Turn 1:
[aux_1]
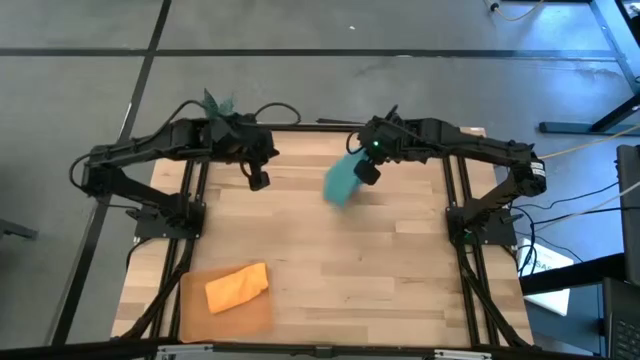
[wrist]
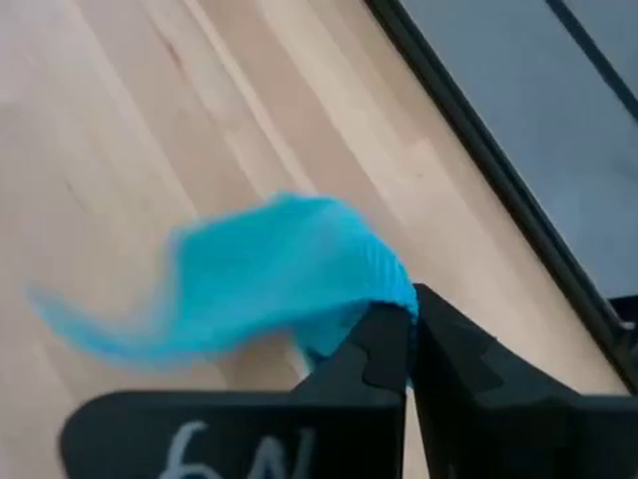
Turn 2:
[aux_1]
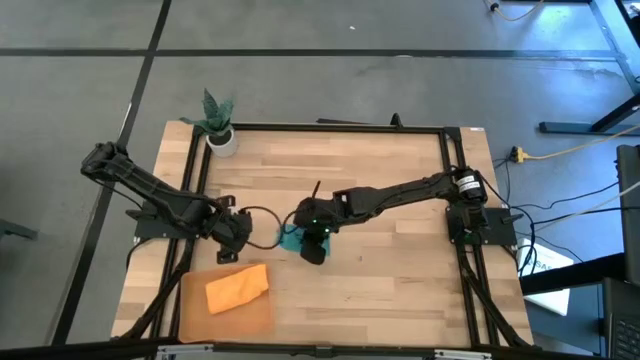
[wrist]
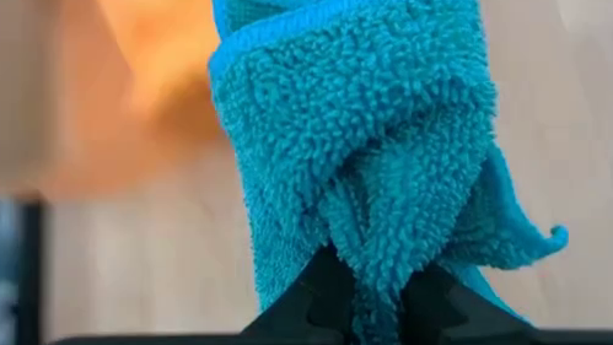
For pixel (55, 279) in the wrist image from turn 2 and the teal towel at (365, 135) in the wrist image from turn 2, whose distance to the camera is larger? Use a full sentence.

Given pixel (55, 279) in the wrist image from turn 2 and the teal towel at (365, 135) in the wrist image from turn 2, the farther one from the lens is pixel (55, 279) in the wrist image from turn 2.

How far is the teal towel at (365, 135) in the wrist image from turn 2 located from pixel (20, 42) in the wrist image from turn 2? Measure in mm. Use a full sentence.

The teal towel at (365, 135) in the wrist image from turn 2 and pixel (20, 42) in the wrist image from turn 2 sit about 381 millimeters from each other.

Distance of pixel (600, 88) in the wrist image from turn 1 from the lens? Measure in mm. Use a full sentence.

The distance between the camera and pixel (600, 88) in the wrist image from turn 1 comes out to 1471 millimeters.

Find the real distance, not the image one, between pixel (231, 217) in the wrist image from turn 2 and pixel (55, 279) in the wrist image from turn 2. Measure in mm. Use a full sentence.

The straight-line distance between pixel (231, 217) in the wrist image from turn 2 and pixel (55, 279) in the wrist image from turn 2 is 144 millimeters.

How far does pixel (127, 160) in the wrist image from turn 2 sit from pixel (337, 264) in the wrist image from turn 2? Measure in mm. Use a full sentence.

distance from pixel (337, 264) in the wrist image from turn 2 to pixel (127, 160) in the wrist image from turn 2 is roughly 245 millimeters

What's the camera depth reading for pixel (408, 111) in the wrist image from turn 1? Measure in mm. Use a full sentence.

Relative to the camera, pixel (408, 111) in the wrist image from turn 1 sits at a depth of 408 millimeters.

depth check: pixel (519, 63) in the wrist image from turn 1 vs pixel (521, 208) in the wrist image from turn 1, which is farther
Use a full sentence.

Measured from the camera, the farther of pixel (519, 63) in the wrist image from turn 1 and pixel (521, 208) in the wrist image from turn 1 is pixel (519, 63) in the wrist image from turn 1.

